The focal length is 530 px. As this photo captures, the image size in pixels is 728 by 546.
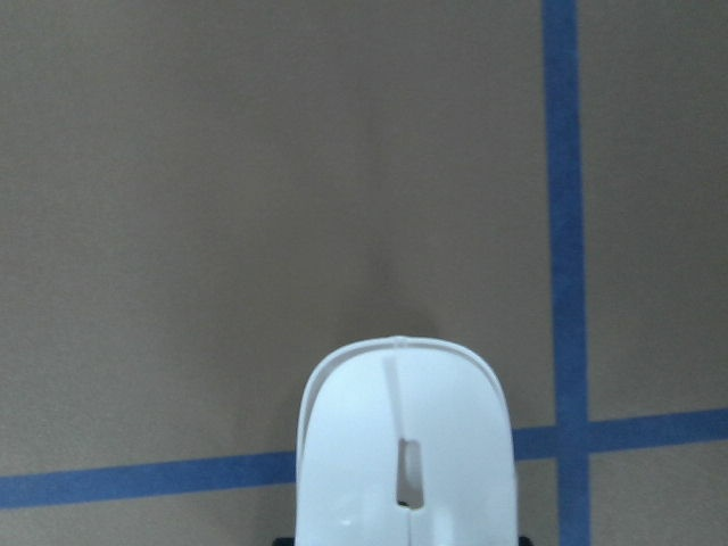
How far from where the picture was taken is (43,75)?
0.149m

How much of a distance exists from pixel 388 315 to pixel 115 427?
0.089 m

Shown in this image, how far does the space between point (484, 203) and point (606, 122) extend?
0.043 metres

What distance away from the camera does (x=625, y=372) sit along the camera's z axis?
0.164 metres

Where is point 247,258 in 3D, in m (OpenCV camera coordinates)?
(-0.035, -0.005, 0.157)

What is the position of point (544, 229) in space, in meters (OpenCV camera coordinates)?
(0.054, -0.014, 0.159)

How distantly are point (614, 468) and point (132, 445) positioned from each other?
15.1 cm

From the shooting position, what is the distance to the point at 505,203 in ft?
0.517

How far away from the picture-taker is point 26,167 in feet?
0.498

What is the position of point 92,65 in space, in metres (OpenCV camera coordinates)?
(-0.077, -0.060, 0.149)

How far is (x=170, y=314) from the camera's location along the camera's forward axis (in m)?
0.158

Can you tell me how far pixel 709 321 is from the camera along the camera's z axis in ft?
0.536

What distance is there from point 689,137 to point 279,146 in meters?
0.122

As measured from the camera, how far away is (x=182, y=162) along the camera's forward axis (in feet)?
0.503

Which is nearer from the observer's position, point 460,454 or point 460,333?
point 460,454

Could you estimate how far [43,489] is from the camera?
0.531 ft

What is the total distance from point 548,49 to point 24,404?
18.8cm

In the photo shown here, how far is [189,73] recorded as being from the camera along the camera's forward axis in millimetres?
151

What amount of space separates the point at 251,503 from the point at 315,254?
0.264ft

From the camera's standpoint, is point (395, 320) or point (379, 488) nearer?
point (379, 488)
